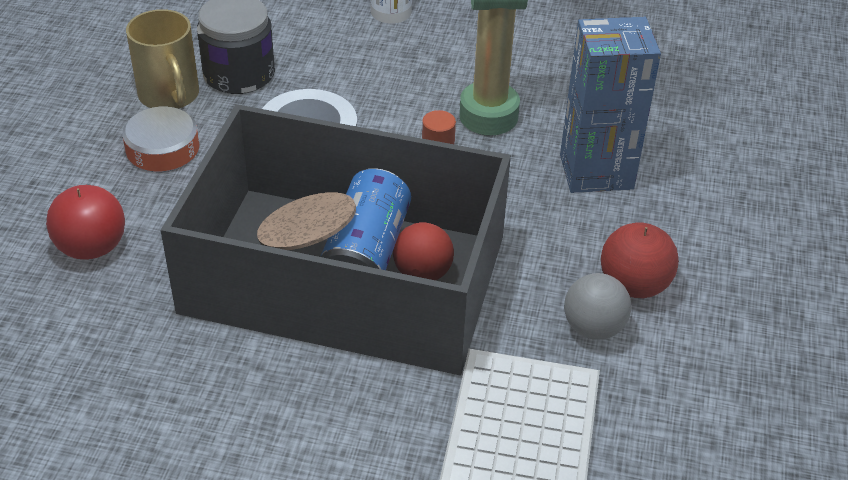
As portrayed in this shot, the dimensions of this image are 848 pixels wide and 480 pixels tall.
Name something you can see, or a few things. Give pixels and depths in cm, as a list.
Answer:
- mug (163, 63): 141.5 cm
- jar (235, 45): 143.3 cm

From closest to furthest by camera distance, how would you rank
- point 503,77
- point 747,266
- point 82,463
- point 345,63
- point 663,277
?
1. point 82,463
2. point 663,277
3. point 747,266
4. point 503,77
5. point 345,63

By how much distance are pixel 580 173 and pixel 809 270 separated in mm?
269

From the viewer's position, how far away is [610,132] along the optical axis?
1.315 metres

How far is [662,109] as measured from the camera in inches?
58.56

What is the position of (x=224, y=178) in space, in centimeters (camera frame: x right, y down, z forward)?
(-21.1, -6.5, 127.4)

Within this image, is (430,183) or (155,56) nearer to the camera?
(430,183)

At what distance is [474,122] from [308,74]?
235 millimetres

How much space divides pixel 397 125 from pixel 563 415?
1.543 feet

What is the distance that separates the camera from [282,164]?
1.319 metres

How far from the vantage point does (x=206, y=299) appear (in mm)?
1202

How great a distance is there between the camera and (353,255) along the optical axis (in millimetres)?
1176

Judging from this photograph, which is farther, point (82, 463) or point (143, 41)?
point (143, 41)

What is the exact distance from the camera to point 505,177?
4.026 ft

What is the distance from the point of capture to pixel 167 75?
56.22 inches

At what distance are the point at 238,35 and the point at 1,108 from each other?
1.003 ft

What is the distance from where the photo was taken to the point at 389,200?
1.228m

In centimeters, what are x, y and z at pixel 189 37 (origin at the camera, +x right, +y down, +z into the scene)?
(-27.8, -24.0, 142.4)
